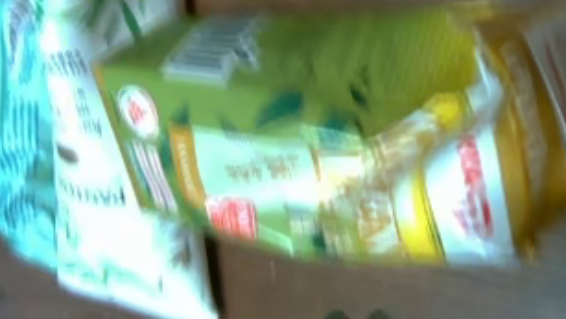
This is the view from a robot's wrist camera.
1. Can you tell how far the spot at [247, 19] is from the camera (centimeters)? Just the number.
18.5
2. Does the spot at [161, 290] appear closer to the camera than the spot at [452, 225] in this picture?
No
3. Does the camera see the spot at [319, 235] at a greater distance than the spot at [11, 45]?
No
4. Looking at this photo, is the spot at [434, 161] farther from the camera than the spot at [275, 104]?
No
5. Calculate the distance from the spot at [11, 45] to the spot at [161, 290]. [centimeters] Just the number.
10.8
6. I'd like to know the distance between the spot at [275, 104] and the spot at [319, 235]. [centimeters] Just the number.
3.6
